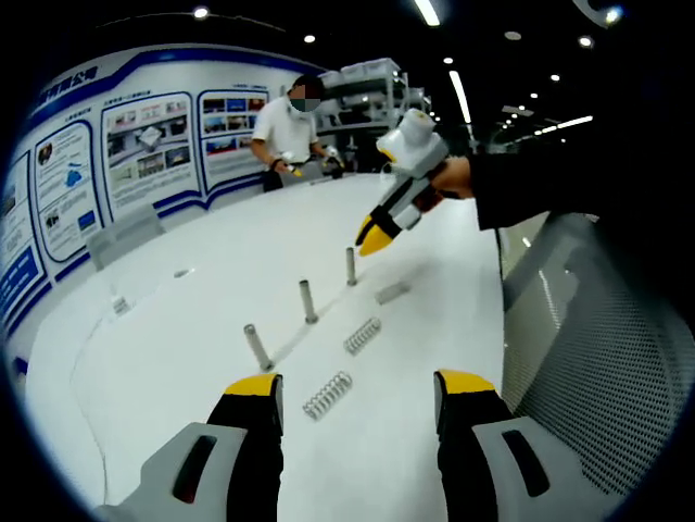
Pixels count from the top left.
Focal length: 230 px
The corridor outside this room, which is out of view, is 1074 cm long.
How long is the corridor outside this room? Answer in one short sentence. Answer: The corridor is 1074 cm long.
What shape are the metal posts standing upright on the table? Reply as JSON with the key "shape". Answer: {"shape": "cylinder"}
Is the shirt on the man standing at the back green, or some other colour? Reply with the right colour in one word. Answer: White
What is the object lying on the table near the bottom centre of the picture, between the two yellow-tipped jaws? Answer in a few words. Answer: a coiled metal spring
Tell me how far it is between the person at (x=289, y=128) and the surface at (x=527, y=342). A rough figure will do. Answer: Approximately 1.6 m
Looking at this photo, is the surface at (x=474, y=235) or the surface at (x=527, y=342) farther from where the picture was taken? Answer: The surface at (x=474, y=235)
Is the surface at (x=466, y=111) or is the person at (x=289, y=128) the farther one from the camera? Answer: The surface at (x=466, y=111)
